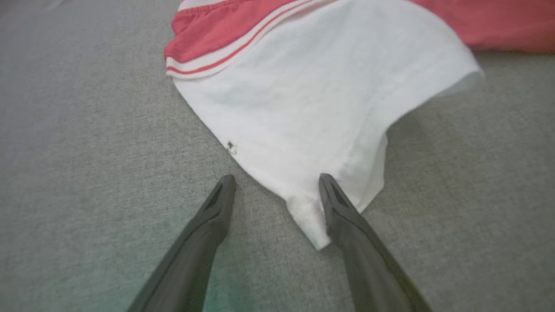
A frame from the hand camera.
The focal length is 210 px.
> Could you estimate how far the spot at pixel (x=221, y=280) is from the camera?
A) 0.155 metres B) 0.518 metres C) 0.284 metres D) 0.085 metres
D
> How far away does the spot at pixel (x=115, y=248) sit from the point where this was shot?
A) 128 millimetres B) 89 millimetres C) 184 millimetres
B
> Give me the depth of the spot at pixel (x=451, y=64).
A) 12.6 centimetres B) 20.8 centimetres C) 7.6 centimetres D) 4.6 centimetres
C
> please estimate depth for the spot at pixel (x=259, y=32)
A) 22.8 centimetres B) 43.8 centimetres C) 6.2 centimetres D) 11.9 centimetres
D
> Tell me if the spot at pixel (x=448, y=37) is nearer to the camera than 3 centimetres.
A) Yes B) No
B
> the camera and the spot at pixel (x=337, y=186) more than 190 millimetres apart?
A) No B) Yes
A
